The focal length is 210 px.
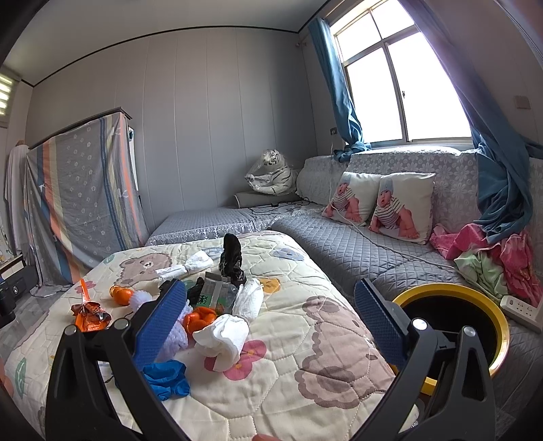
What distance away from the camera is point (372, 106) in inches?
67.10

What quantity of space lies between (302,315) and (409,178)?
994mm

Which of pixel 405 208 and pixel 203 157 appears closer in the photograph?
pixel 405 208

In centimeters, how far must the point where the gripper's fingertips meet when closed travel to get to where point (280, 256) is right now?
39.3

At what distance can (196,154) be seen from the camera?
2.191 m

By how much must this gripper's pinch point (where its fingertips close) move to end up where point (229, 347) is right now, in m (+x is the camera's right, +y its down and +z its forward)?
(-0.048, 0.105, 0.068)

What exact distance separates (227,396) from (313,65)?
3.094 meters

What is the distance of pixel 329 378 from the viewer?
0.173 meters

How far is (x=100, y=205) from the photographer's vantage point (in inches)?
57.92

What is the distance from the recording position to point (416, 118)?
129.1cm

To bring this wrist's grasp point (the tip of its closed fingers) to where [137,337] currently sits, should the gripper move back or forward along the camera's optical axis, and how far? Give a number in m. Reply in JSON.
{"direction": "back", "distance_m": 0.071}

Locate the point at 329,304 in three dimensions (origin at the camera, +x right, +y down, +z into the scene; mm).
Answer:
(97, 141, 322)

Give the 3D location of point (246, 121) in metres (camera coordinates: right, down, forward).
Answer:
(-0.294, -1.190, 2.291)

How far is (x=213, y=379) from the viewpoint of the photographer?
18.6 centimetres

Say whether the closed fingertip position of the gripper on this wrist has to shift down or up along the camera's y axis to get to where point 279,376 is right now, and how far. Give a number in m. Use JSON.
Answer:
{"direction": "down", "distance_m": 0.138}

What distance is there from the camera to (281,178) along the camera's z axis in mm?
2286

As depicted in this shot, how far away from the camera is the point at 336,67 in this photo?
5.473ft

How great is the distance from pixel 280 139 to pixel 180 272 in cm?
234.1

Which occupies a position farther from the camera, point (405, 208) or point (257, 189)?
point (257, 189)

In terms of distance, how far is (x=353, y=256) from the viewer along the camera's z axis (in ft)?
2.505

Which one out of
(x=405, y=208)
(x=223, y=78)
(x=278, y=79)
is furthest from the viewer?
(x=278, y=79)

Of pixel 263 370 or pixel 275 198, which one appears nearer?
pixel 263 370

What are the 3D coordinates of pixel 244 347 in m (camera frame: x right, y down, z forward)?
(-0.037, 0.170, 0.241)

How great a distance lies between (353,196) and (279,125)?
161.5cm

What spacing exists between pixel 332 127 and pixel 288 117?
0.587m

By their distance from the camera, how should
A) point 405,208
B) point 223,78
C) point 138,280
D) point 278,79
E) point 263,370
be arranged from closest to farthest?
point 263,370 < point 138,280 < point 405,208 < point 223,78 < point 278,79

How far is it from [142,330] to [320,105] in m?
2.804
